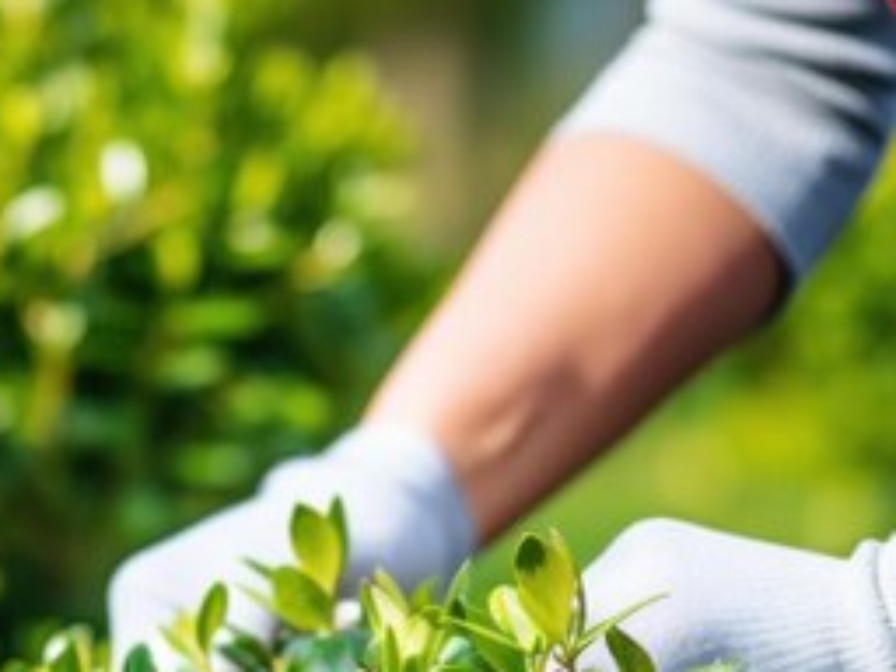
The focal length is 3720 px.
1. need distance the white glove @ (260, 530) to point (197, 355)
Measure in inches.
Roughly 19 inches.
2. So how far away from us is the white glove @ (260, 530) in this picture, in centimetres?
135 centimetres, roughly.
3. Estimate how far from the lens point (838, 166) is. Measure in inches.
I'd say 57 inches.
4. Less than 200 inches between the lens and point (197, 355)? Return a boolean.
True
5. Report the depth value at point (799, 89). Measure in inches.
About 57 inches.
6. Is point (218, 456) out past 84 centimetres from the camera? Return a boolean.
True
